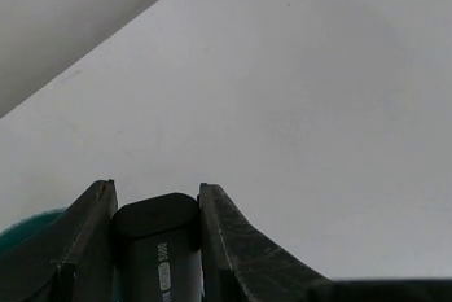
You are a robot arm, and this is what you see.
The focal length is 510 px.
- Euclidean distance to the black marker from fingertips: 1.1 inches.
